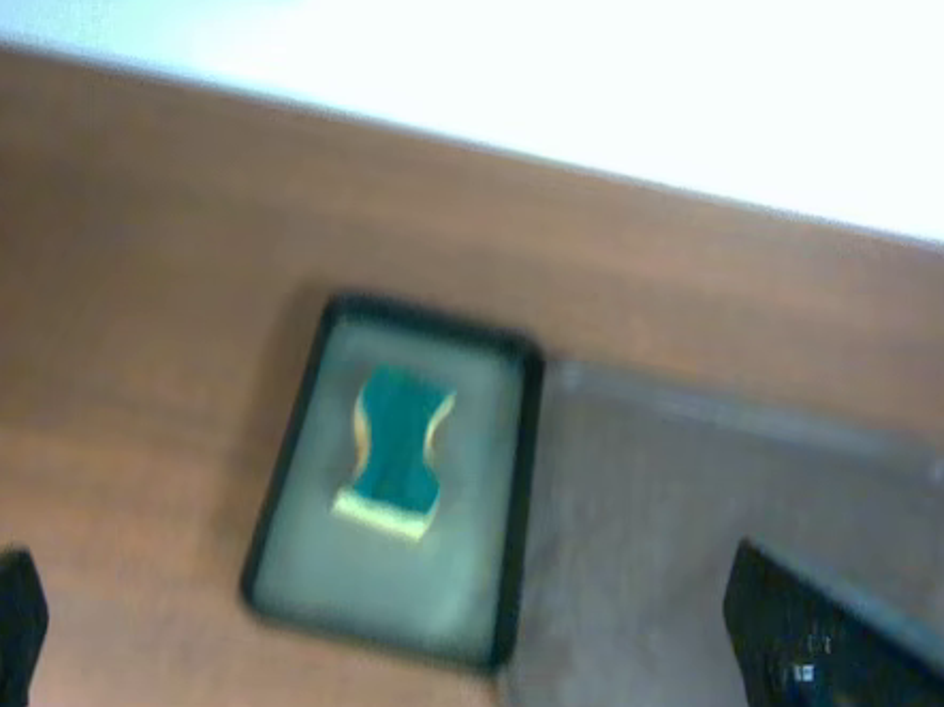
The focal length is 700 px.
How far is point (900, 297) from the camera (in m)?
0.73
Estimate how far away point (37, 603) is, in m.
0.09
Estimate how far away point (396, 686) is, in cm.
46.5
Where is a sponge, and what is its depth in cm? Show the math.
Location: (391, 496)
Edge pixels: (380, 528), (414, 374)
Apparent size = √((414 − 380)² + (528 − 374)²) = 158 px
Real size ≈ 12.2 cm
Depth = focal length × real size ÷ apparent size = 700 × 12.2 ÷ 158 = 54.1 cm
